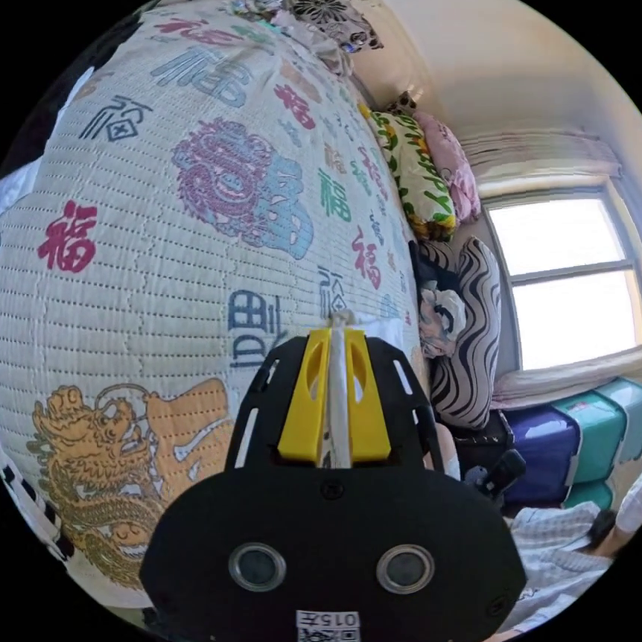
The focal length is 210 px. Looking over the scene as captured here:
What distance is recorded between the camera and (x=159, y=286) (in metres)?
0.125

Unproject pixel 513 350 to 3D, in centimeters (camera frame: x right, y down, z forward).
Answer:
(129.0, 19.3, 102.0)

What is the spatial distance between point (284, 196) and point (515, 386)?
4.808 ft

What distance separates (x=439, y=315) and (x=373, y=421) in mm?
839

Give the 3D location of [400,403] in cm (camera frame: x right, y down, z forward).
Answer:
(3.0, 3.2, 7.3)

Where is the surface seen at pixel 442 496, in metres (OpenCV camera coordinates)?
(0.032, 0.047, 0.038)

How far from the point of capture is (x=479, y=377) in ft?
2.277

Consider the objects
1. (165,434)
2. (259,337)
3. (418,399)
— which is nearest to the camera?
(418,399)

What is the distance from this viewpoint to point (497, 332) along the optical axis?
2.603 feet

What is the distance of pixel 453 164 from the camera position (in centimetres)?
86.9

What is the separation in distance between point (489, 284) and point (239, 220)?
45.88 inches

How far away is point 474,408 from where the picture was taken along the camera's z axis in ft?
2.176

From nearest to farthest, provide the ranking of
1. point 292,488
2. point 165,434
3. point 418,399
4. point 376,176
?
point 292,488 < point 418,399 < point 165,434 < point 376,176

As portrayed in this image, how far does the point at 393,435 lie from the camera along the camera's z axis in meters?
0.062

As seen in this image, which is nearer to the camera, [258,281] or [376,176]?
[258,281]

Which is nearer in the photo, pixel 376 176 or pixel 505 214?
pixel 376 176

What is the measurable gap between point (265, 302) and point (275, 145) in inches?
9.29

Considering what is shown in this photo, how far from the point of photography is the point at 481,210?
1191 millimetres

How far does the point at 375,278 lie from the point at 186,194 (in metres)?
0.370

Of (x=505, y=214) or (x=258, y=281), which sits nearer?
(x=258, y=281)

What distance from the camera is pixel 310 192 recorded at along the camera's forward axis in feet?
0.946

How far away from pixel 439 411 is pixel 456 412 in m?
0.075

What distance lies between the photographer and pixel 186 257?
0.472ft
